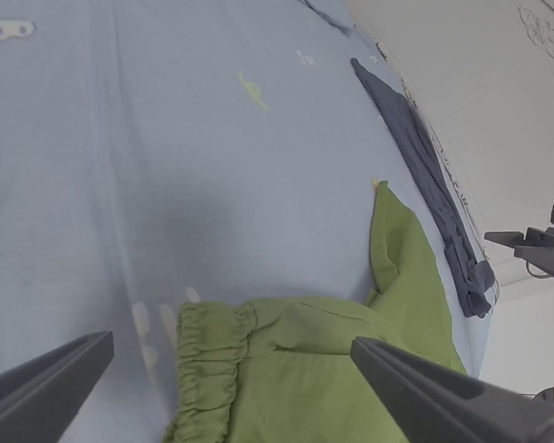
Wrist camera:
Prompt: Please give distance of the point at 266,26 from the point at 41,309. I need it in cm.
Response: about 44.9 cm

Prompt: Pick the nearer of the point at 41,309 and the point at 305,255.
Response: the point at 41,309

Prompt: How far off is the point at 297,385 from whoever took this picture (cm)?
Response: about 12.4 cm

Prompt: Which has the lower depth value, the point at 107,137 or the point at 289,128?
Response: the point at 107,137

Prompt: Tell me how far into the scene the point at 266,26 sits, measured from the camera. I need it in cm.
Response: about 35.0 cm

